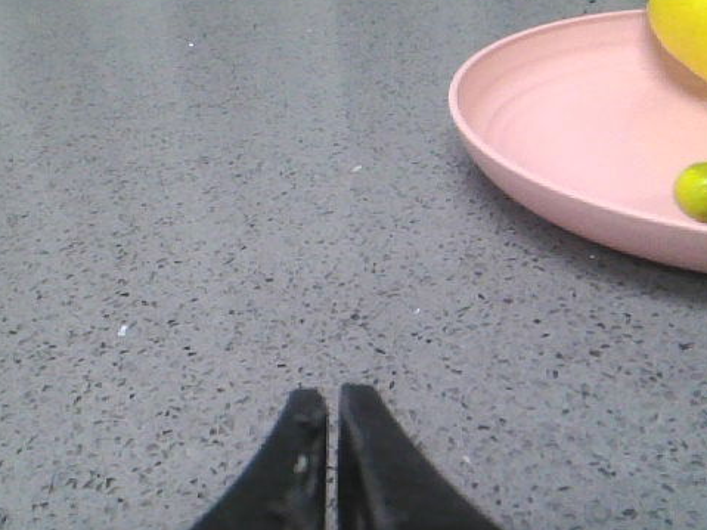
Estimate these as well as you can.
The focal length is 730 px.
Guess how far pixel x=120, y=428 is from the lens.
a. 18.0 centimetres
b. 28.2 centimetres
a
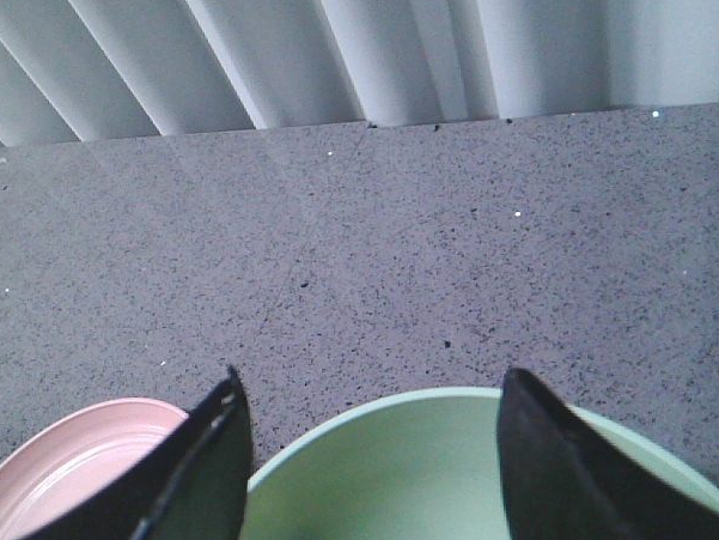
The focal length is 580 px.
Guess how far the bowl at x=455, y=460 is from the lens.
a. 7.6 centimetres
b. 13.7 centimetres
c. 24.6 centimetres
c
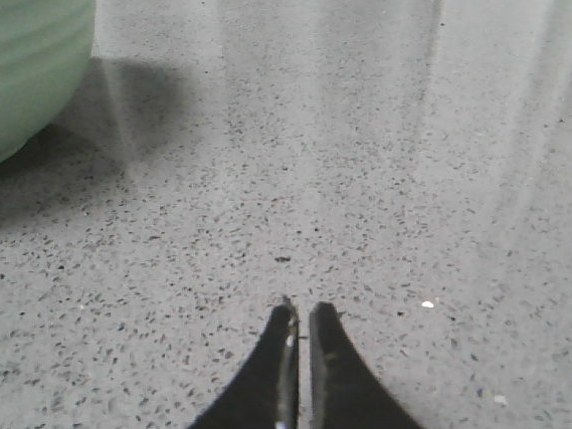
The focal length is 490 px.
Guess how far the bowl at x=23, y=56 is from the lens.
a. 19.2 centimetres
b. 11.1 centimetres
a
